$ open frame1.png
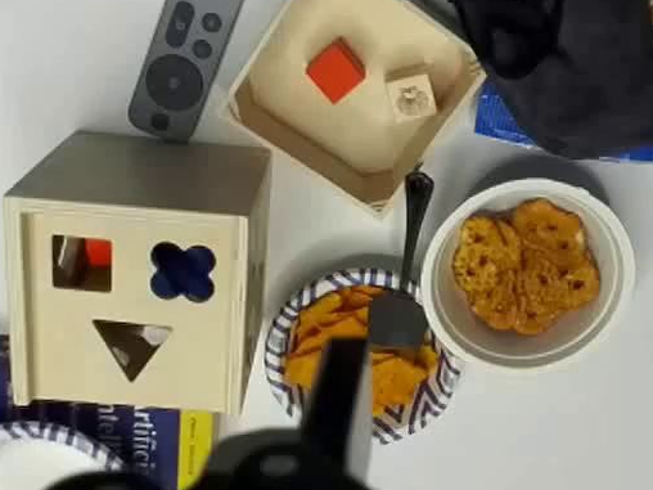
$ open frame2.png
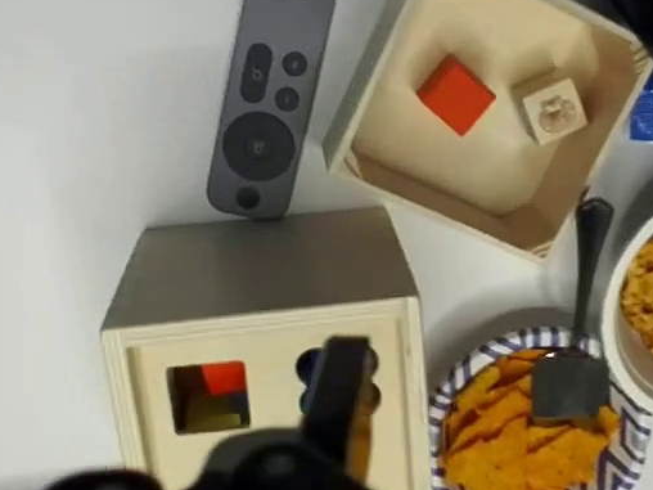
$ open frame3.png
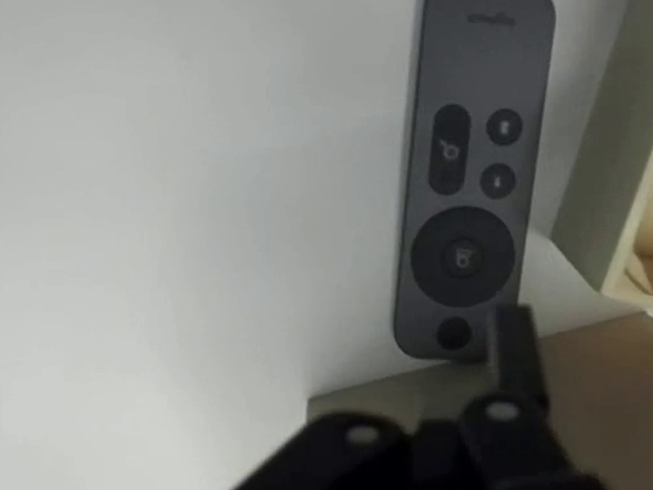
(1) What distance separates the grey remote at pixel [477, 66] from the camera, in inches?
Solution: 12.9 in or so.
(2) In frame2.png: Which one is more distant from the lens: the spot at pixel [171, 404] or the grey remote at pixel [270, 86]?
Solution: The grey remote at pixel [270, 86], by depth.
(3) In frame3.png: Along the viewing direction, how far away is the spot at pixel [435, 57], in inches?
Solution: Looks like 12.9 in.
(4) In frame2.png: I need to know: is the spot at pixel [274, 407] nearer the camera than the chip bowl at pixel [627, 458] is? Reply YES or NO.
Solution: YES
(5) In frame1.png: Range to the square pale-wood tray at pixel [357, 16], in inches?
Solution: 25.7 in from the camera.
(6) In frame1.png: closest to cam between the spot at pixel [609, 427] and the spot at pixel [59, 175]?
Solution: The spot at pixel [59, 175], I think.
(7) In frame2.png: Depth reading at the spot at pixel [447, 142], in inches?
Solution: About 21.3 in.
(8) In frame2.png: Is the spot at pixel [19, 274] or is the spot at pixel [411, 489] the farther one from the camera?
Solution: The spot at pixel [19, 274] lies farther out.
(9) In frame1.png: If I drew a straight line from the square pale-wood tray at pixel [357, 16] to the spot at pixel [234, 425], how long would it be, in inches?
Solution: The distance is about 13.0 in.
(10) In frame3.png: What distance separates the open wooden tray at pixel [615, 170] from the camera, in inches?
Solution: 12.1 in.
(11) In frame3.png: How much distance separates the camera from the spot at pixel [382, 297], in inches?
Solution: Looks like 14.0 in.
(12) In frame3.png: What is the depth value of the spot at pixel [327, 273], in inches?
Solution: The camera is 13.8 in from the spot at pixel [327, 273].
